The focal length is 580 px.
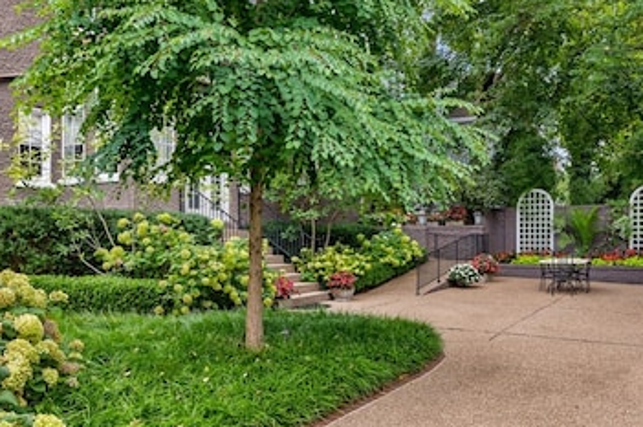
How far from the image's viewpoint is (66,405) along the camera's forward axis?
13.3 feet

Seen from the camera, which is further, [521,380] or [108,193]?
[108,193]

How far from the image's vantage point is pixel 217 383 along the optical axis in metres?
4.48

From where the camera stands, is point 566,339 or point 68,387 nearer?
point 68,387

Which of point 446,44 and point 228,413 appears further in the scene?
point 446,44

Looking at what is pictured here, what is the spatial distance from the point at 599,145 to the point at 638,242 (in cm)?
353

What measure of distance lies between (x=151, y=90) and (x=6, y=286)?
73.6 inches

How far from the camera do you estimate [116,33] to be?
4.31 m

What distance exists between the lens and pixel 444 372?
5448 millimetres

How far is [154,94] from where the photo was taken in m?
5.01

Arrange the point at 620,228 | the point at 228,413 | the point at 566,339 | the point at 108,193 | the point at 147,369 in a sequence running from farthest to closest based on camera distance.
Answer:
the point at 620,228 > the point at 108,193 > the point at 566,339 > the point at 147,369 > the point at 228,413

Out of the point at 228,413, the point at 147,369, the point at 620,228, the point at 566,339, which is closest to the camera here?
the point at 228,413

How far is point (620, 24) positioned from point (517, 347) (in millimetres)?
7971

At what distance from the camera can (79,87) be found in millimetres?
4782

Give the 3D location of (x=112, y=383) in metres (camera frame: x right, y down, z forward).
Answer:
(-1.48, 1.24, 4.39)

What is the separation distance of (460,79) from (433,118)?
10341mm

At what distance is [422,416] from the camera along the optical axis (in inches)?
167

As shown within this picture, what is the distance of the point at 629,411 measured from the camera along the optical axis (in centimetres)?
411

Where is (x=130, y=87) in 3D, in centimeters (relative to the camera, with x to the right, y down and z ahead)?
(-147, -98, 489)

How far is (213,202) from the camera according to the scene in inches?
438

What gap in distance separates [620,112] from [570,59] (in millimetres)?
1738

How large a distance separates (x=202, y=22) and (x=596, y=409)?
13.4 ft

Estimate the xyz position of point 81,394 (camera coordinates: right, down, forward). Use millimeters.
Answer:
(-1613, 1249, 4182)
